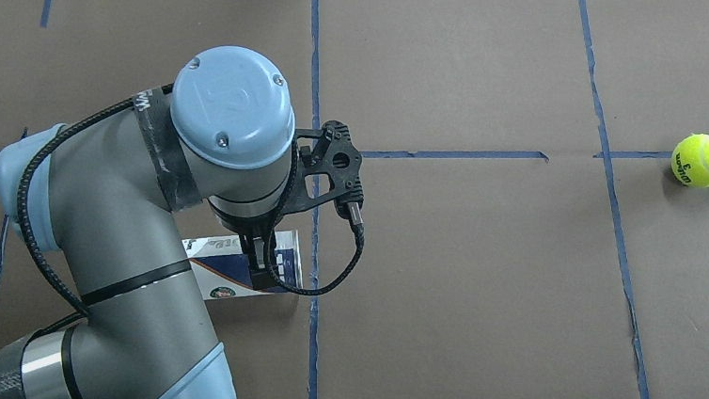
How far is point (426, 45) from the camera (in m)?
0.96
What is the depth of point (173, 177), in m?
0.43
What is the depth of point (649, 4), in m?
0.99
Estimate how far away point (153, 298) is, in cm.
41.7
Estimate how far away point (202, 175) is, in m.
0.43
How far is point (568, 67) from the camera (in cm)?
94.8
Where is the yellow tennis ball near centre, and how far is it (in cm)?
(698, 160), 83.3 cm
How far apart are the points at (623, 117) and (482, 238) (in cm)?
28.0
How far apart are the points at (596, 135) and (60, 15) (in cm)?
78.9
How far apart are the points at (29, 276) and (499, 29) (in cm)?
73.8
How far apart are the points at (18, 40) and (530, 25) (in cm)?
75.3
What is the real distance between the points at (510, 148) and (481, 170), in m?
0.05
